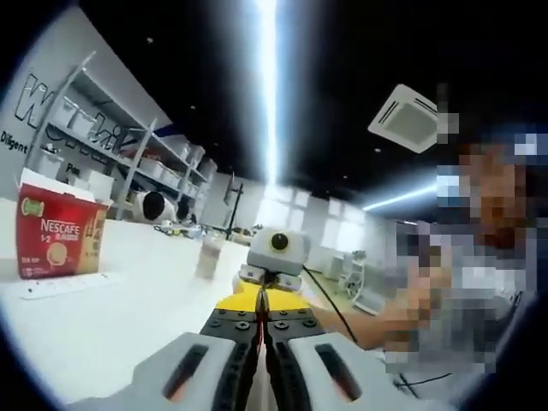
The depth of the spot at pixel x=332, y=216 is 203.6 inches.
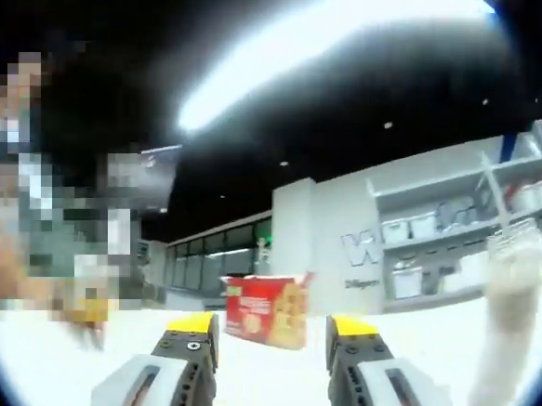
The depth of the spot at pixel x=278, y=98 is 71.0 inches.
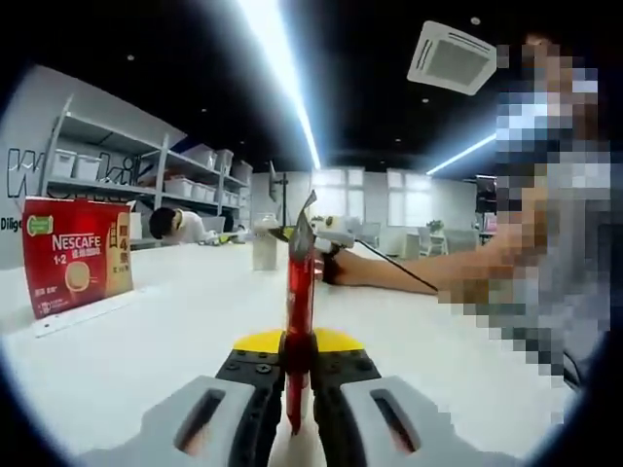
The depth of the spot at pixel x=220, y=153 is 131.7 inches.
